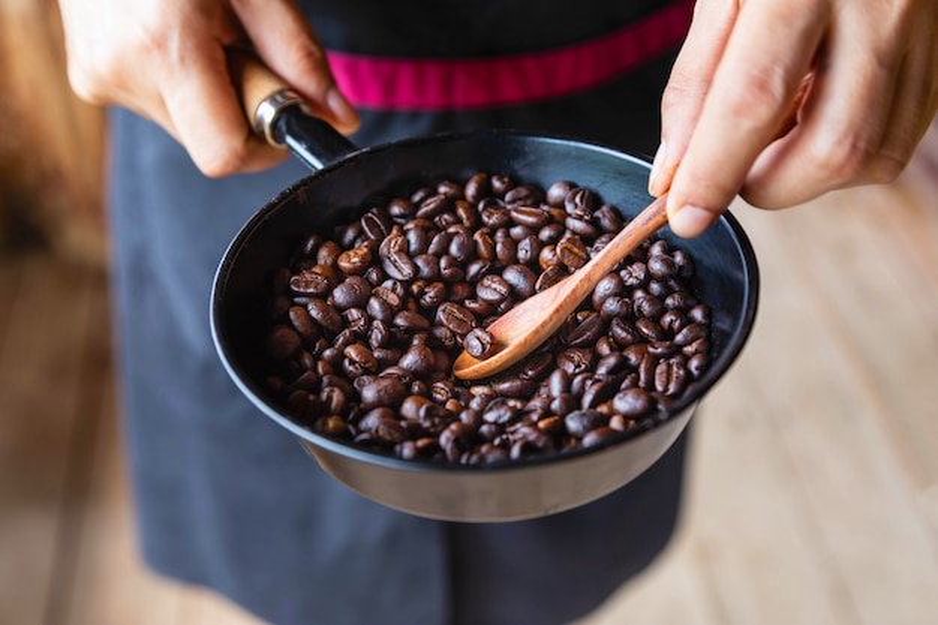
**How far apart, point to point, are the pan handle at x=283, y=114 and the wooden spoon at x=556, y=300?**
10.4 cm

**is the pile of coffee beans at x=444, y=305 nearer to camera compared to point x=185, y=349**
yes

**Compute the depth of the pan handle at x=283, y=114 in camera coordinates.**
47.3 cm

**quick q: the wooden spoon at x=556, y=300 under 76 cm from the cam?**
yes

